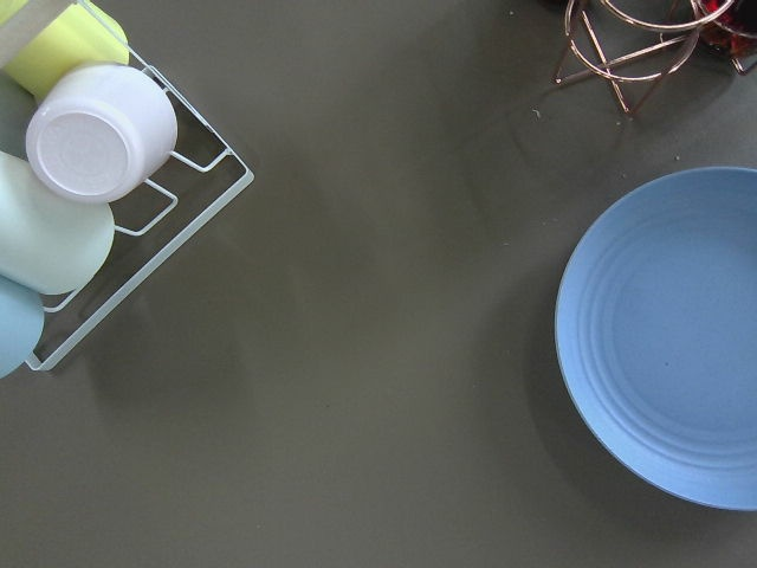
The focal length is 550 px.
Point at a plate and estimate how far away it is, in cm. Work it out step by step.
Pixel: (655, 316)
Edge pixels: (656, 180), (656, 484)
Apparent span = 484 - 180 = 304 px
Real span ≈ 20.3 cm
Depth = focal length × real span / apparent span = 550 × 20.3 / 304 = 36.7 cm
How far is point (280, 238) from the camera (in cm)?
42.9
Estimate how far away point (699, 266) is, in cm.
39.0
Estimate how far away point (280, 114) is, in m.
0.442
